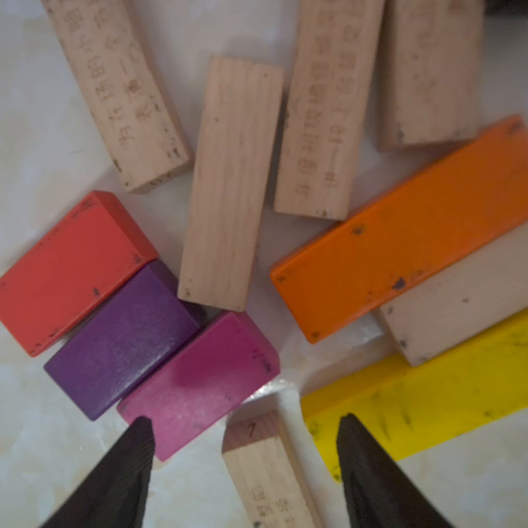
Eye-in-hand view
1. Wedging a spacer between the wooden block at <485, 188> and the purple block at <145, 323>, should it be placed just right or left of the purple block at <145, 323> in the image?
right
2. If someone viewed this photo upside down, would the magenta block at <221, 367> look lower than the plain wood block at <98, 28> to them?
no
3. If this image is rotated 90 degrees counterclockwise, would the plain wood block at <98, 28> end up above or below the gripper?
below
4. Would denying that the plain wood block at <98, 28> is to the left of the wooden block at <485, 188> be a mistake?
yes
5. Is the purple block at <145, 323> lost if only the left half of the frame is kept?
no
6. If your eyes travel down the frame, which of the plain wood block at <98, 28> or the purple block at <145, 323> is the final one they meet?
the purple block
